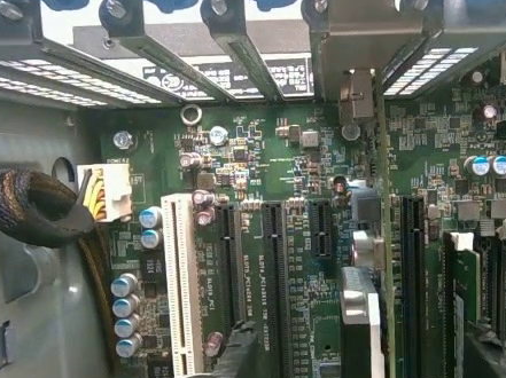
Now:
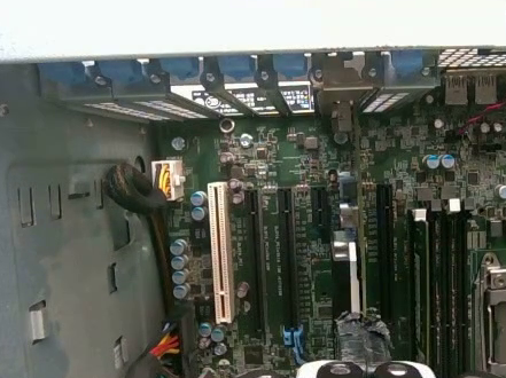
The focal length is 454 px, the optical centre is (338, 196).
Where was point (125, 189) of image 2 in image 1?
[14, 210]
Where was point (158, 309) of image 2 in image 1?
[96, 372]
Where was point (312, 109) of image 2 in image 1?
[311, 92]
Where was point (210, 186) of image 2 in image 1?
[165, 200]
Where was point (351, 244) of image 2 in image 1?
[372, 296]
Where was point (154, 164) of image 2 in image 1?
[81, 169]
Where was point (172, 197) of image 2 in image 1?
[109, 217]
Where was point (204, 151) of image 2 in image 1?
[160, 151]
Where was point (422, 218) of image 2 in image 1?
[468, 246]
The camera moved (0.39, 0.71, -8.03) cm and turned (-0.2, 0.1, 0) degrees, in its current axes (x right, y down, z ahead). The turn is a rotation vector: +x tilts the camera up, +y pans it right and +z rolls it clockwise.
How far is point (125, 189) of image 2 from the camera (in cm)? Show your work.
In image 1: (14, 210)
Lens distortion: small
Without the rotation = (14, 210) rotated by (0.2, -0.1, 0) degrees = (13, 208)
Parallax in x = 13 - 125 = -112 px
Pixels from centre = 13 - 338 = -325 px
Depth = (focal length × move right - pixels from centre × move ahead) / parallax = (454 × 0.39 - (-325) × (-8.03)) / (-112) = (177.06 - 2609.75) / (-112) = -2432.69 / (-112) = 21.7 cm
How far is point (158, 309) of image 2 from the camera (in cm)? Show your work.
In image 1: (96, 372)
Lens distortion: small
Without the rotation = (96, 372) rotated by (0.2, -0.1, 0) degrees = (95, 370)
Parallax in x = 95 - 158 = -63 px
Pixels from centre = 95 - 338 = -243 px
Depth = (focal length × move right - pixels from centre × move ahead) / parallax = (454 × 0.39 - (-243) × (-8.03)) / (-63) = (177.06 - 1951.29) / (-63) = -1774.23 / (-63) = 28.2 cm
